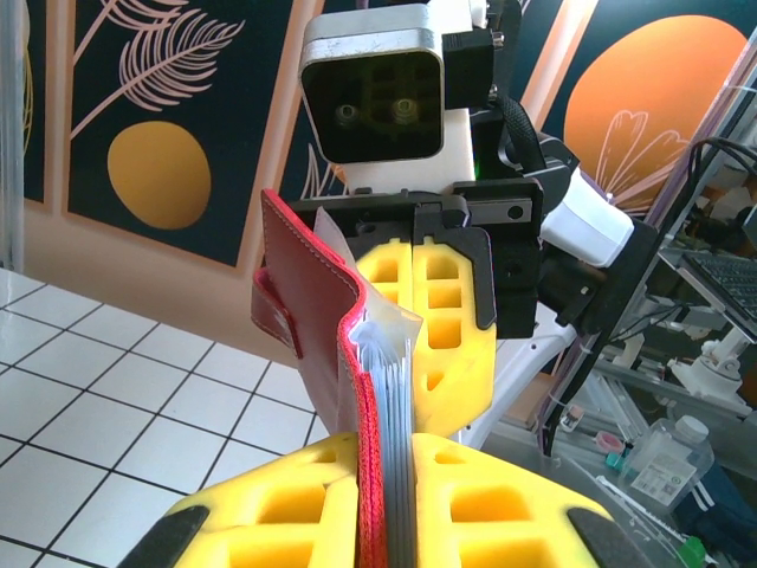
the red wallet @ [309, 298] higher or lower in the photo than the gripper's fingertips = higher
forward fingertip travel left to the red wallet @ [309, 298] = 6.1 centimetres
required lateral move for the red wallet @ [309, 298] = left
